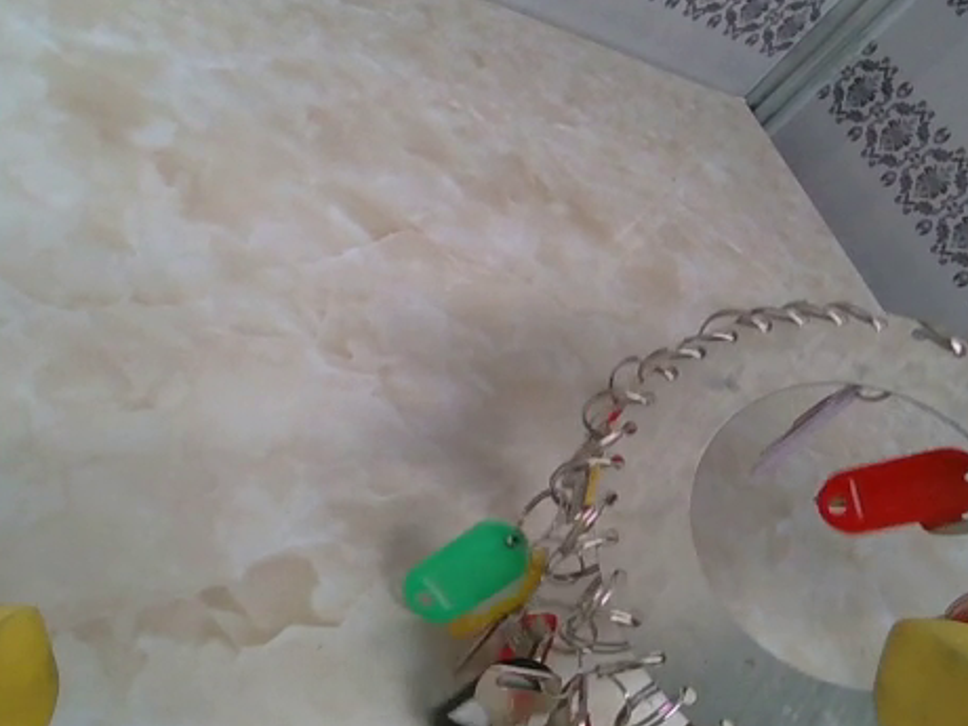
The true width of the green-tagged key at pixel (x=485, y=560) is 2.1 centimeters.
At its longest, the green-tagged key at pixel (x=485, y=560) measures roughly 4.1 centimeters.
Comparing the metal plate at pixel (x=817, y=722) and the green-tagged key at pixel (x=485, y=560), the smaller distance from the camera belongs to the metal plate.
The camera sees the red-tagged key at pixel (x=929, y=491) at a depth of 24.4 centimeters.
